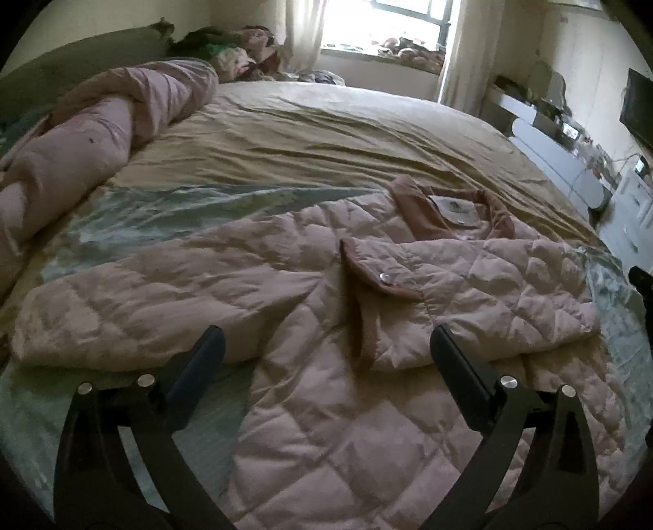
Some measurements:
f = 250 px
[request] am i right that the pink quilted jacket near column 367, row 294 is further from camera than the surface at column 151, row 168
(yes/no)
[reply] No
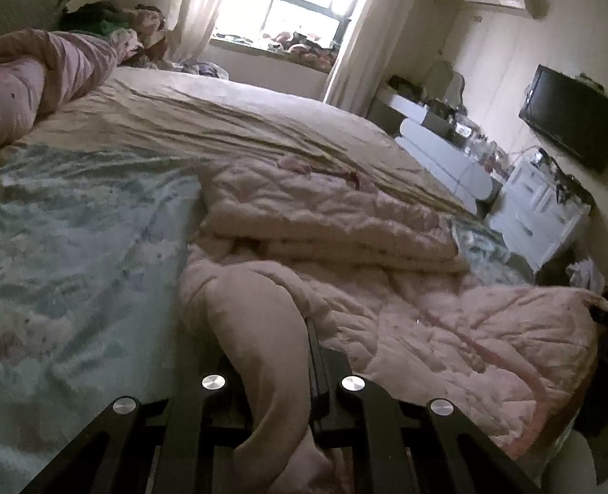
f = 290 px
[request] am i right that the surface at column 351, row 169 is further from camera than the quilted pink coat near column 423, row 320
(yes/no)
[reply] Yes
